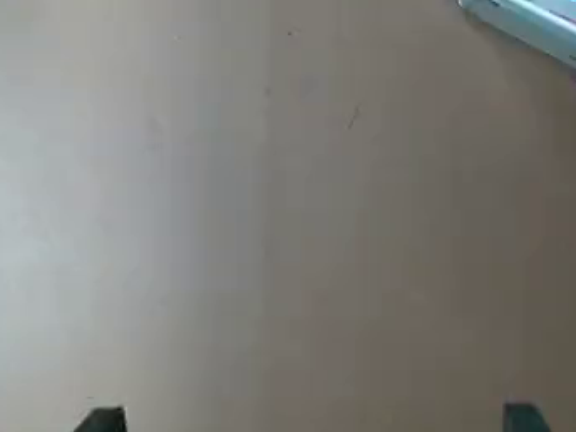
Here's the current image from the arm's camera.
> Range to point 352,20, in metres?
about 0.59 metres
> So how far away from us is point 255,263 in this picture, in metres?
about 0.65 metres
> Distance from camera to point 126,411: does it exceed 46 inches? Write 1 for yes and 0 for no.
0
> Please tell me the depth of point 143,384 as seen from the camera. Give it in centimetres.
about 69 centimetres
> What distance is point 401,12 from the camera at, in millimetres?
about 585 millimetres
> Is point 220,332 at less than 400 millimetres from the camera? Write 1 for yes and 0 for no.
0
